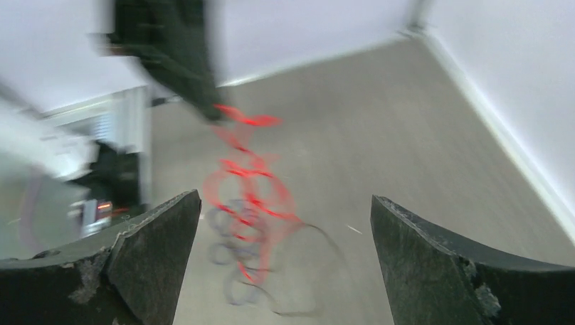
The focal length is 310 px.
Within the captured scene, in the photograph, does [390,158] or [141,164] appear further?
[141,164]

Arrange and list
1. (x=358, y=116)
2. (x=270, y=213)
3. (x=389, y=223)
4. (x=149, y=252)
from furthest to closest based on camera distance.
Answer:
(x=358, y=116) > (x=270, y=213) > (x=389, y=223) > (x=149, y=252)

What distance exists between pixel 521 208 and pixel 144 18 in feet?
2.031

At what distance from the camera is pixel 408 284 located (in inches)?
4.06

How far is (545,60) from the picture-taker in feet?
1.586

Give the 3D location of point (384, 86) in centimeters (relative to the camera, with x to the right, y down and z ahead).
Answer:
(22.1, -17.3, 69.9)

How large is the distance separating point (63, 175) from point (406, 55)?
74.2 centimetres

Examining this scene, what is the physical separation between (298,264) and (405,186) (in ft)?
0.801

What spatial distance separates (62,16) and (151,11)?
0.557m

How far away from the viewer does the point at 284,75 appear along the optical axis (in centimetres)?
75.7

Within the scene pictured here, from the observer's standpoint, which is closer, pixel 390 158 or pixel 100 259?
pixel 100 259

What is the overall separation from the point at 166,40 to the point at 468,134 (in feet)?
1.948

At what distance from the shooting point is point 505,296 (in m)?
0.057

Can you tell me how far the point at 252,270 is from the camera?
1.738 ft

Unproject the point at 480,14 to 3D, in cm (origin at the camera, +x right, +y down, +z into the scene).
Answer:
(37.2, -28.4, 58.6)

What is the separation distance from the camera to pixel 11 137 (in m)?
0.419

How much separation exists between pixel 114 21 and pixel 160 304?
0.685ft

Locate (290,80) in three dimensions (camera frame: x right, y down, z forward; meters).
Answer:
(0.008, -0.199, 0.745)

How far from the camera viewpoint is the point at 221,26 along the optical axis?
27.97 inches

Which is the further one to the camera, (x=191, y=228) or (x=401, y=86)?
(x=401, y=86)

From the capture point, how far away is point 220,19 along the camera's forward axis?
0.697 meters

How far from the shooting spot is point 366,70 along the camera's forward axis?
2.394ft

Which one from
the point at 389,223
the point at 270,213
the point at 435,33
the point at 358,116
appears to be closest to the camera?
the point at 389,223
